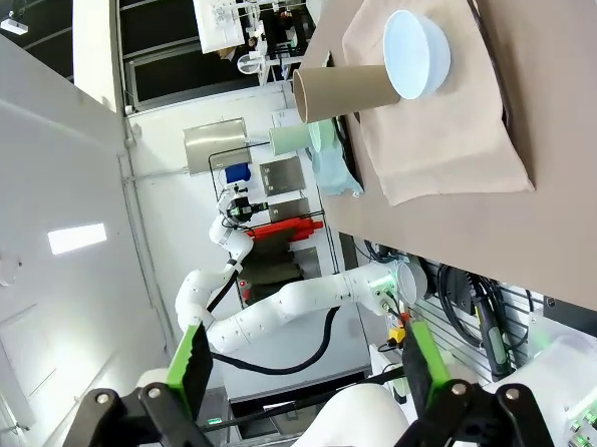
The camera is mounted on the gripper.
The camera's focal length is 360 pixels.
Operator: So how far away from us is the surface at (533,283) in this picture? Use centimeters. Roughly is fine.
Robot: Roughly 35 cm.
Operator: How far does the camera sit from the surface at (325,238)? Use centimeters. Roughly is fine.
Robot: About 462 cm.
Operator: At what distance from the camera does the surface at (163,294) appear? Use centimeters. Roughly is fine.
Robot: Maybe 441 cm.
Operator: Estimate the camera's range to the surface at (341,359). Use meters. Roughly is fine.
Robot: Depth: 4.59 m.
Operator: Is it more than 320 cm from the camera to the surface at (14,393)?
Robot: no
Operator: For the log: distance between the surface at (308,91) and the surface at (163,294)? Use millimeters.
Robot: ~4400 mm
